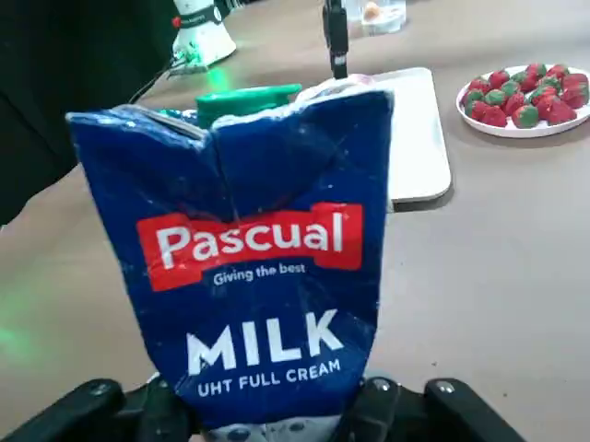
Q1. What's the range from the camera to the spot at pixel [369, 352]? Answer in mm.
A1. roughly 96 millimeters

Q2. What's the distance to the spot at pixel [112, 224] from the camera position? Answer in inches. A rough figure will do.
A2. roughly 3 inches

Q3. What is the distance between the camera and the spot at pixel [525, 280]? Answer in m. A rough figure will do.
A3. roughly 0.35 meters

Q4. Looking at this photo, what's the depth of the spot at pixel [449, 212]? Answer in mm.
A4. roughly 433 millimeters

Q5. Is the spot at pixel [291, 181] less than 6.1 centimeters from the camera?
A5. nope

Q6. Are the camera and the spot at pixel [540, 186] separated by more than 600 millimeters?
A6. nope

